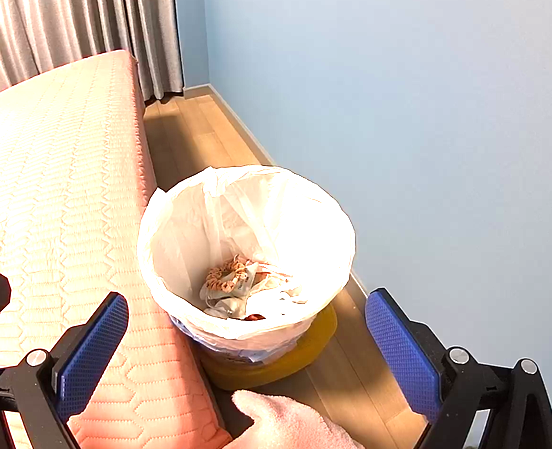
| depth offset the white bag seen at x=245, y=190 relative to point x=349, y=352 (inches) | -12.2 |
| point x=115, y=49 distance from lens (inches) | 47.2 |
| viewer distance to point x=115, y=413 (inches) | 7.5 |
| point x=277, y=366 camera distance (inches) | 19.7 |
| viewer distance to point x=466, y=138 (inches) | 14.7 |
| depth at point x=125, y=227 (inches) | 13.0 |
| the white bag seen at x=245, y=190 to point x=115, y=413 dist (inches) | 12.4 |
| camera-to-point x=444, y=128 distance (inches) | 16.0 |
